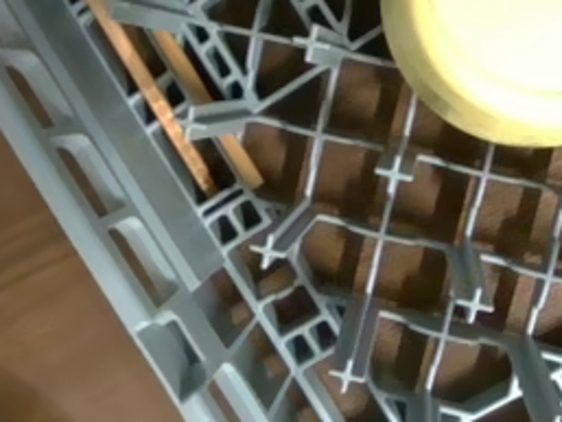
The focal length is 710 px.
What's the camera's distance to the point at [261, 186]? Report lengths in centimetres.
~34.4 cm
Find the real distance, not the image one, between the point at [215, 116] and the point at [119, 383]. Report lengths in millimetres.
~165 mm
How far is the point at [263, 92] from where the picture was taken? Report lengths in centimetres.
~33.4 cm
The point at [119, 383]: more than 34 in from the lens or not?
nope
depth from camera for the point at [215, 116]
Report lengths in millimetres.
~305 mm
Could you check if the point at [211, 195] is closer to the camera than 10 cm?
nope
